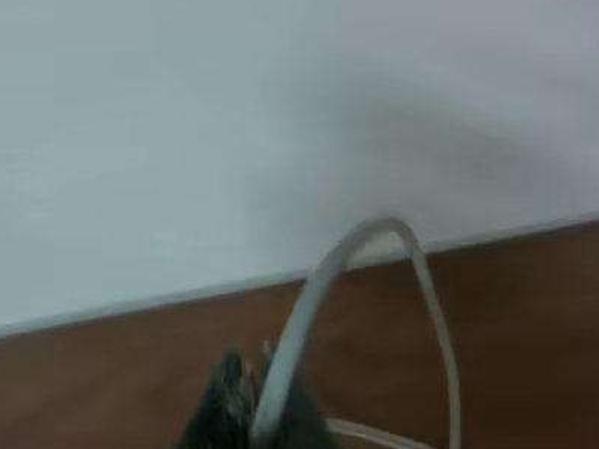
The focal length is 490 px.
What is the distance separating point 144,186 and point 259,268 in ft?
0.491

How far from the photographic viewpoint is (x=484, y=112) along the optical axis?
1.169 ft

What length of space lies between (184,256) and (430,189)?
21.5 centimetres

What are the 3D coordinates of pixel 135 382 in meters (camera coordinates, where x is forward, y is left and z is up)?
(0.422, 0.147, -0.142)

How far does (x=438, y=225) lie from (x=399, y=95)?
0.525 ft

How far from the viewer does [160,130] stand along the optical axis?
314 mm

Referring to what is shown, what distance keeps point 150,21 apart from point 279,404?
0.246m

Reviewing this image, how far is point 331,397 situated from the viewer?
0.400 meters

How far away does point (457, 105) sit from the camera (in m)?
0.347

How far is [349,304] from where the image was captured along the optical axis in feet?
1.467

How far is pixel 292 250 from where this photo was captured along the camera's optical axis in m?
0.445

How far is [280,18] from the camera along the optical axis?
10.76 inches

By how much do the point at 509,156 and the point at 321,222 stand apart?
6.08 inches

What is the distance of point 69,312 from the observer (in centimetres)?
46.0

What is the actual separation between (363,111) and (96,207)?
20.8 centimetres

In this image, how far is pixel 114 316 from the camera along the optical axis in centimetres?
46.4

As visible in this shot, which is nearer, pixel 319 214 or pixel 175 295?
pixel 319 214

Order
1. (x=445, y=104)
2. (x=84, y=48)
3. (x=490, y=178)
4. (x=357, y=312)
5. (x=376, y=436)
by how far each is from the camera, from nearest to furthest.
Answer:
(x=84, y=48), (x=445, y=104), (x=376, y=436), (x=490, y=178), (x=357, y=312)

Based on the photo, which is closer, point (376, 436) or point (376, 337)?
point (376, 436)

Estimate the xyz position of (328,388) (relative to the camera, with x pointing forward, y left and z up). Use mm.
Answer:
(404, -23, -134)

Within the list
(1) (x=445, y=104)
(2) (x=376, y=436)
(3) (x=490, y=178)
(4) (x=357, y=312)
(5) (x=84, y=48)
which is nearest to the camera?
(5) (x=84, y=48)

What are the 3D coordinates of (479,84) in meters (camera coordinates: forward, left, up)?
(0.337, -0.118, 0.093)

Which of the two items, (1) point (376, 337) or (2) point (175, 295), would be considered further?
(2) point (175, 295)
